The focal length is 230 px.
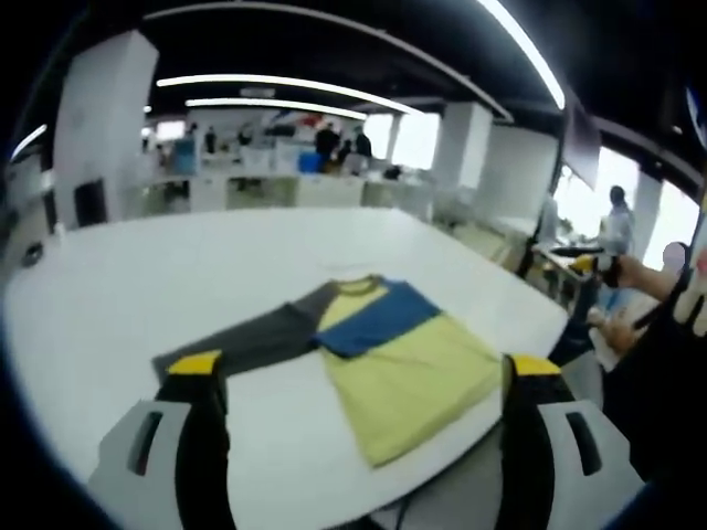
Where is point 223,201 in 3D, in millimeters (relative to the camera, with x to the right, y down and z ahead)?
(-1416, -576, 2057)

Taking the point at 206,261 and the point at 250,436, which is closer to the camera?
the point at 250,436

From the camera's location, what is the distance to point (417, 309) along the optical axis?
0.562 meters

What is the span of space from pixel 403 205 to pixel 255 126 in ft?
16.904

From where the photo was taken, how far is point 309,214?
1.106m

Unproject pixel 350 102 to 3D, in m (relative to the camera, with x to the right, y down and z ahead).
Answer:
(-0.311, -4.269, 5.423)

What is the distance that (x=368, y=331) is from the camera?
0.469 metres

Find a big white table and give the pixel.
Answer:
[133,277]

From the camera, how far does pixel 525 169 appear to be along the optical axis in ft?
12.384

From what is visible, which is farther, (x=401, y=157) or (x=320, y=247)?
(x=401, y=157)

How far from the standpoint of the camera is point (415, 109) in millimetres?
4771

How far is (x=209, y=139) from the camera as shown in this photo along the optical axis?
15.500 feet

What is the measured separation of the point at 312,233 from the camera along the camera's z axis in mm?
896

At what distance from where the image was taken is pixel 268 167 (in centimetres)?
225.9

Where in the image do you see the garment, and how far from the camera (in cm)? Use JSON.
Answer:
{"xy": [370, 354], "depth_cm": 41.1}

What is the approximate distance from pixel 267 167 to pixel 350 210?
1.523 m

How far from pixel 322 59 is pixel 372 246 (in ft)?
14.105

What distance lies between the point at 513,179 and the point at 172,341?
5.469 m

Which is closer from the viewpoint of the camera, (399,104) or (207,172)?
(207,172)
